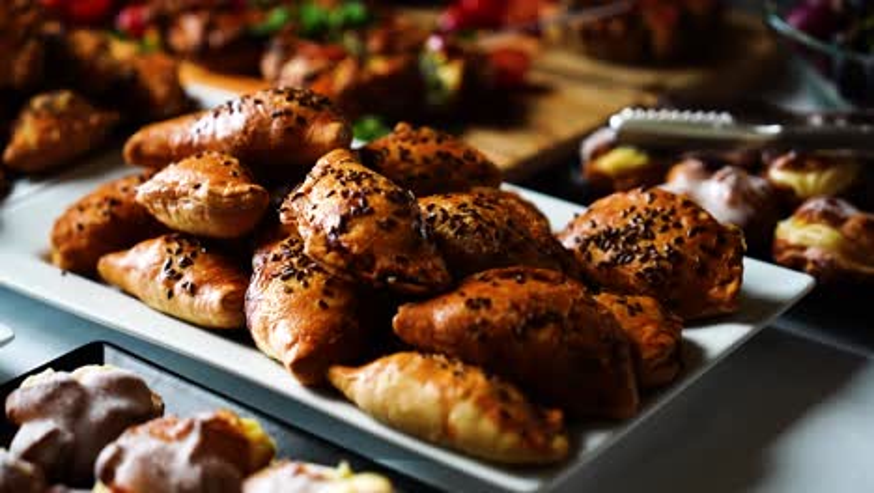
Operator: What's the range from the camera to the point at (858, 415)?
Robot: The depth is 83.7 cm.
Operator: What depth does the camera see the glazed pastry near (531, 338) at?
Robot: It's 74.7 cm away.
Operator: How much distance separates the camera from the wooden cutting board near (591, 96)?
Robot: Estimated at 128.2 cm.
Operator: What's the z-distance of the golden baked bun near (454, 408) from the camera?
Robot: That's 72.6 cm.
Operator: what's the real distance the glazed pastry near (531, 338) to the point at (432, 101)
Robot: Around 50.0 cm, point to point.
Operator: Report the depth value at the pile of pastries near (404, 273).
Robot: That's 76.3 cm.
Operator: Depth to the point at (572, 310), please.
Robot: The depth is 75.8 cm.
